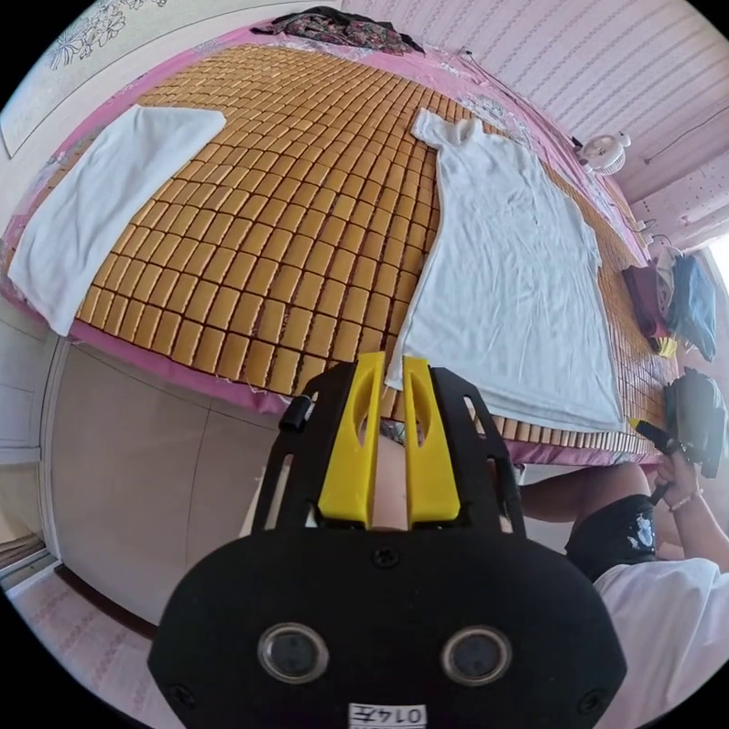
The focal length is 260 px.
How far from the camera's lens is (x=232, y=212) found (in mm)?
276

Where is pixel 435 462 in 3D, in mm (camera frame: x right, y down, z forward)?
(21, 30, 72)

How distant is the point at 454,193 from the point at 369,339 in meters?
0.331

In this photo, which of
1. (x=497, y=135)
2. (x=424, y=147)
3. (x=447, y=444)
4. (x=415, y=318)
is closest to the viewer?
(x=447, y=444)

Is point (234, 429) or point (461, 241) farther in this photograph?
point (234, 429)

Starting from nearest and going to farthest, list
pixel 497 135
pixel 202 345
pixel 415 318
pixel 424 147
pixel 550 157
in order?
pixel 202 345 → pixel 415 318 → pixel 424 147 → pixel 497 135 → pixel 550 157

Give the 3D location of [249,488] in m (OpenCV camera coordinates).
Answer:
(-0.377, 0.397, 0.743)

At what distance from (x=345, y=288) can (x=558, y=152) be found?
52.66 inches

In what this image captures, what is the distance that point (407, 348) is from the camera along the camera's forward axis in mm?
292

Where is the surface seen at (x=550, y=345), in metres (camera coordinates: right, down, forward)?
(0.323, -0.030, 0.374)

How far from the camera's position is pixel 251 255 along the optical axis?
0.895ft

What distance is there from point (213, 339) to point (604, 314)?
2.582 feet

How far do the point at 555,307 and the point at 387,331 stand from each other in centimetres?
36.1

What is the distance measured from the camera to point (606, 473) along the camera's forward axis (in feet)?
1.541

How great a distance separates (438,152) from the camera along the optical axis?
40.0cm

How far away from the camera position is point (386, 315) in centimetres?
30.1

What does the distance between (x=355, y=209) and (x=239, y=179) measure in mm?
177

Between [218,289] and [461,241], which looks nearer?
[218,289]

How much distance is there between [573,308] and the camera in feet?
1.387

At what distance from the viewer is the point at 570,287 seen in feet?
1.434

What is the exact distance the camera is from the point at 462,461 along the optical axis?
7.1cm

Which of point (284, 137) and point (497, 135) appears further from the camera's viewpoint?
point (497, 135)

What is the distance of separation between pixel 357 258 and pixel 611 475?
2.662ft
